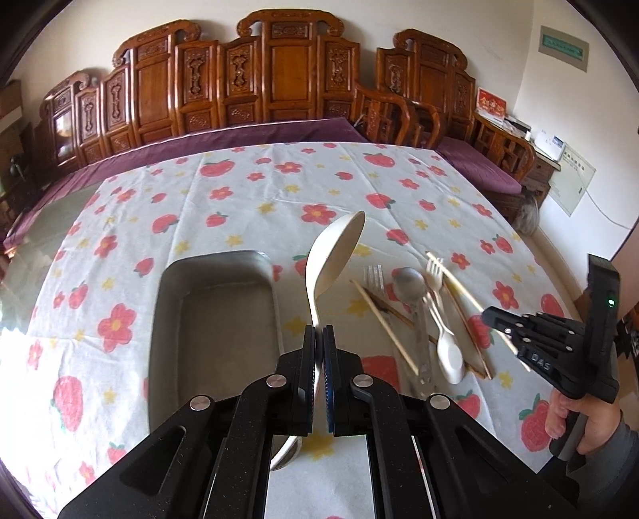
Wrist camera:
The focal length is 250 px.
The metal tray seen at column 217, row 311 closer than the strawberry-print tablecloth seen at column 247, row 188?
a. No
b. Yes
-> b. Yes
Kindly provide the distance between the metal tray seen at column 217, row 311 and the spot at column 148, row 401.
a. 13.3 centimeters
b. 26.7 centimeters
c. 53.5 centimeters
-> a. 13.3 centimeters
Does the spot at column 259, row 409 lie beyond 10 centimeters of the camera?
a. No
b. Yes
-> a. No
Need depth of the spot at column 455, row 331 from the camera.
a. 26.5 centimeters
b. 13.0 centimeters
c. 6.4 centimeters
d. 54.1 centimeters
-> a. 26.5 centimeters
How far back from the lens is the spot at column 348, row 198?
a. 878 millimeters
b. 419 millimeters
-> b. 419 millimeters
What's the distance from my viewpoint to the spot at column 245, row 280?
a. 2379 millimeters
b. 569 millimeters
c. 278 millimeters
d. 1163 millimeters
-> c. 278 millimeters
